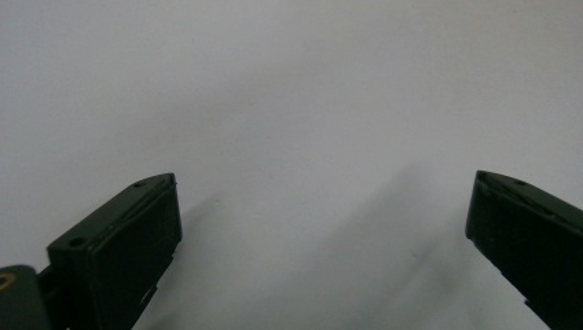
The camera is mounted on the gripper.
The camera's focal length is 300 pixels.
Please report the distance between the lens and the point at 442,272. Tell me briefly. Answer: Its depth is about 10.3 cm.
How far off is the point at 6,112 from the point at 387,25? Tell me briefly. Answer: That's roughly 18.3 cm.
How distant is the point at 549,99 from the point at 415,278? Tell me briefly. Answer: Estimated: 11.7 cm.
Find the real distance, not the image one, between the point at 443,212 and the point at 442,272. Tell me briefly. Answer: Roughly 2.3 cm in a straight line.
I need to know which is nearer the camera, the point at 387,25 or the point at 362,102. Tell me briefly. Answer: The point at 362,102 is nearer the lens.
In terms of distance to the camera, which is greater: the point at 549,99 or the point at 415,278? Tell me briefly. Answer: The point at 549,99.
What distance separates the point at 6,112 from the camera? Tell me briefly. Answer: It's 12.2 cm away.
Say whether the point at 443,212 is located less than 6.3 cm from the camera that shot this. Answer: no
